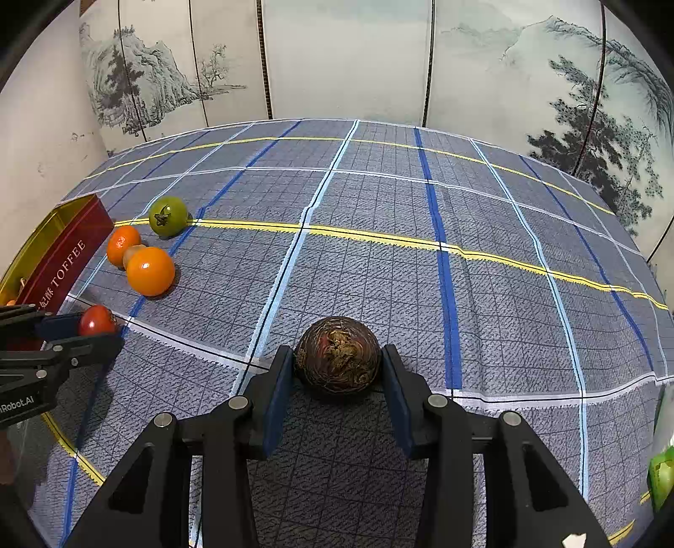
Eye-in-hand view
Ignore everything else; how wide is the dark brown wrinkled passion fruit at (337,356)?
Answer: 0.037 meters
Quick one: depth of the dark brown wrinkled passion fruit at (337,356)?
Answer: 0.102 meters
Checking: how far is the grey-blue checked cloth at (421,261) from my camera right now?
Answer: 0.169 meters
